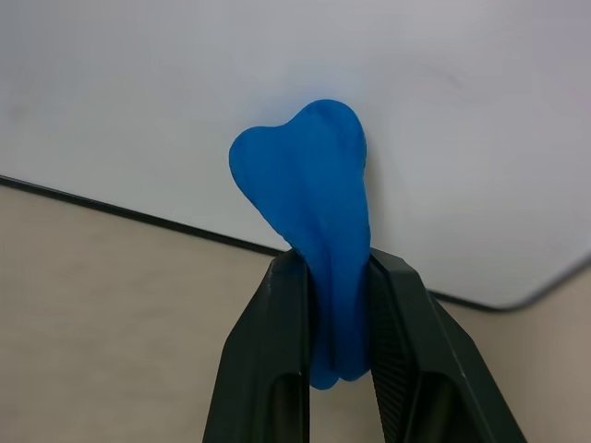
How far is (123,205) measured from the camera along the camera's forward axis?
13.0 centimetres

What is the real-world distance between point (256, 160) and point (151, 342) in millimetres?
74

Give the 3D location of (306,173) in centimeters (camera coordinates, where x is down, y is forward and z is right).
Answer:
(-1.1, 8.8, 0.4)

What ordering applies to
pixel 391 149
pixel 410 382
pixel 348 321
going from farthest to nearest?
pixel 391 149
pixel 348 321
pixel 410 382

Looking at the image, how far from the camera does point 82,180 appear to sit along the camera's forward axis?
0.123 m

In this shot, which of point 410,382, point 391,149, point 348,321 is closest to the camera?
point 410,382

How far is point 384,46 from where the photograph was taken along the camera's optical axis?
0.284 feet

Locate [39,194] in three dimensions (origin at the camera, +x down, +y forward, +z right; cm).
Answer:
(-1.0, 12.7, -8.9)

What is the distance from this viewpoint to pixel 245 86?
97mm

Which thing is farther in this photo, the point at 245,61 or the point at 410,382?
the point at 245,61

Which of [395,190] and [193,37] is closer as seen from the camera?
[193,37]

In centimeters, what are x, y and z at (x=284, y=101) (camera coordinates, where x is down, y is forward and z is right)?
(-3.3, 9.9, -0.2)

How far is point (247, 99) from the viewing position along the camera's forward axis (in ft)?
0.326

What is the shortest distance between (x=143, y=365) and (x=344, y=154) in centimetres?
9.3

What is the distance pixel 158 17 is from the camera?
3.33 inches

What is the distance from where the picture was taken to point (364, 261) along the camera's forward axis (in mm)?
83

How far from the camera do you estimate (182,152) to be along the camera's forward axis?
0.365ft

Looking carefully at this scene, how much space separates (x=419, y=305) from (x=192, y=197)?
84mm

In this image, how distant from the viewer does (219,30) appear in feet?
0.284

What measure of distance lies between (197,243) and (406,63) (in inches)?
3.62

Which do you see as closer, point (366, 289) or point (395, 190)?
point (366, 289)

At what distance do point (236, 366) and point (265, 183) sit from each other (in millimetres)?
44
